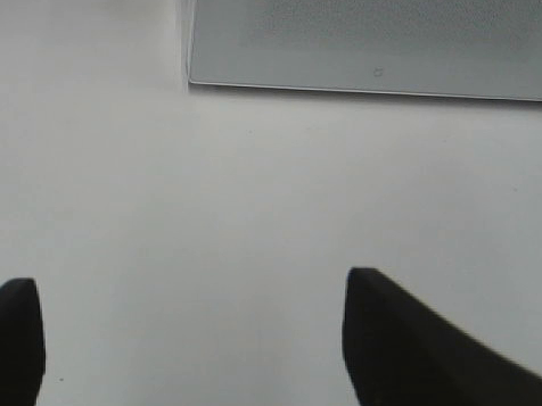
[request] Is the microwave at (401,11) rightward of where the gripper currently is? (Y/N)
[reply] Y.
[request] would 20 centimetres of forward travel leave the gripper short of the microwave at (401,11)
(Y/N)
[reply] Y.
